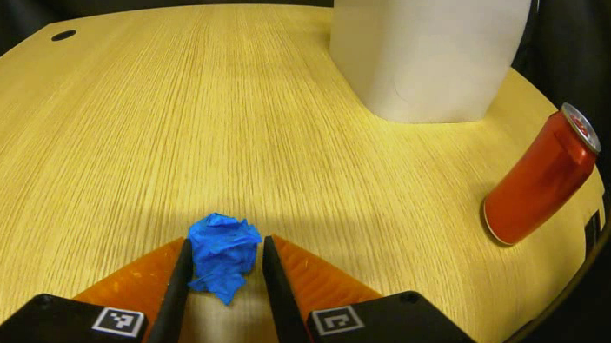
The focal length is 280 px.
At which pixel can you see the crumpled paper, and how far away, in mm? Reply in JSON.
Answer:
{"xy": [221, 253], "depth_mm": 128}

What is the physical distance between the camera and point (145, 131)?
7.34 inches

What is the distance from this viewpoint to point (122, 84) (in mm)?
220

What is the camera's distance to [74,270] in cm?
10.7

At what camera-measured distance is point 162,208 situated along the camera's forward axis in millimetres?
150

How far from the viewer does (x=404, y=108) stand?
9.39 inches

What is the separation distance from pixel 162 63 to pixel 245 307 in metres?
0.284

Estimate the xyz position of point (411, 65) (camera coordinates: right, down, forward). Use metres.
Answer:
(0.092, -0.091, 0.202)

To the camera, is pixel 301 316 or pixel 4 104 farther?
pixel 4 104

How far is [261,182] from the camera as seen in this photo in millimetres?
179

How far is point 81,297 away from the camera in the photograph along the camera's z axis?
0.069m

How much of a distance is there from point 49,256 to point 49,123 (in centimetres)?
14.8

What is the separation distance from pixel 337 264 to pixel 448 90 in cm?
19.7

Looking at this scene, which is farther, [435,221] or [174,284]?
[435,221]

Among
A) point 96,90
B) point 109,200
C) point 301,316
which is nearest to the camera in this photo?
point 301,316

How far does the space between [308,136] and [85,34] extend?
16.87 inches

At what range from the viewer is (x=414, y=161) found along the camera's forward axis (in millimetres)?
222

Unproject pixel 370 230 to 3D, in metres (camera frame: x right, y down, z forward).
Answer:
(0.043, 0.043, 0.171)

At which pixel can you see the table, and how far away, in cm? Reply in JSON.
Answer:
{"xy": [164, 116], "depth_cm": 20.1}
